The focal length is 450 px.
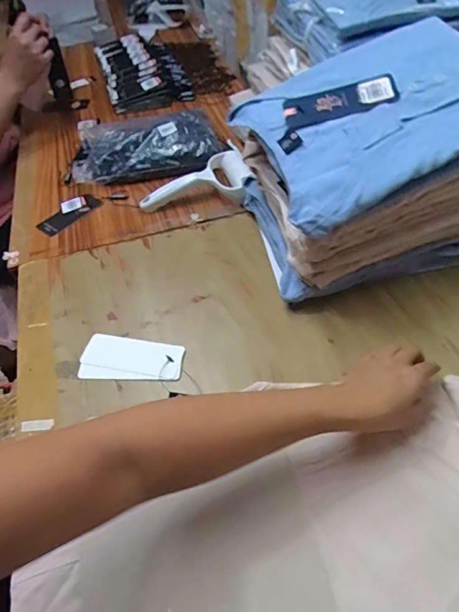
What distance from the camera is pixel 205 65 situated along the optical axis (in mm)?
1120

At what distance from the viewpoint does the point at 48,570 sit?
1.260 ft

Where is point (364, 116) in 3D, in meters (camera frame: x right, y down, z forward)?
(0.144, -0.202, 0.475)

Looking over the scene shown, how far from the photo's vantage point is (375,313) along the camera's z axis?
21.81 inches

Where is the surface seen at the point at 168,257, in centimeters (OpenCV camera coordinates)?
(-8.7, -7.0, 63.6)

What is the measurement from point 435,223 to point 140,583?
1.565 feet

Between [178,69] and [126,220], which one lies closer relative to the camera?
[126,220]

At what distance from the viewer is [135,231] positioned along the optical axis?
2.276 ft

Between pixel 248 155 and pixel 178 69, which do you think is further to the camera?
pixel 178 69

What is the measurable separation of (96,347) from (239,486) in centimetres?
24.0

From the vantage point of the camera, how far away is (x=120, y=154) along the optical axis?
0.79 m

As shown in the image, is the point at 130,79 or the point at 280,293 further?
the point at 130,79

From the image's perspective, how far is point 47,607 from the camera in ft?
1.20

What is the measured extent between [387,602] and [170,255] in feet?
1.54

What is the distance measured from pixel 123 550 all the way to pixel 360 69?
552 mm

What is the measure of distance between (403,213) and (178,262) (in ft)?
0.98

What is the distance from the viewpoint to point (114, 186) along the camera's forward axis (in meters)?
0.79

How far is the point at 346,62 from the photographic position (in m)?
0.52

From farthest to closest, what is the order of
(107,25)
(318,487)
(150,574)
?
(107,25) → (318,487) → (150,574)

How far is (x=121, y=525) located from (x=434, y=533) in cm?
27.6

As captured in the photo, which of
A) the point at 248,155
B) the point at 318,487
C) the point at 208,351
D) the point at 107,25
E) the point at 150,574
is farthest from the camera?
the point at 107,25

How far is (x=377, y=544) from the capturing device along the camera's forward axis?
0.39 meters

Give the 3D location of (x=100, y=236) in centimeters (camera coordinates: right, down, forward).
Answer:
(-20.0, -10.7, 68.9)
